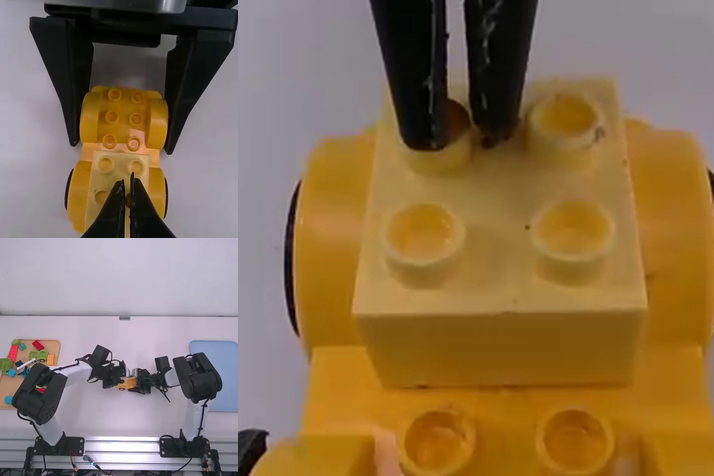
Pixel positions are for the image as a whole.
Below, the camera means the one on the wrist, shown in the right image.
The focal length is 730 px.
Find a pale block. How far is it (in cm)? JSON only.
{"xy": [503, 336], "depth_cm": 8.1}
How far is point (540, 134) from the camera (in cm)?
8.9
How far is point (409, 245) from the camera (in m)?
0.083
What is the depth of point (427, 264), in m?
0.079
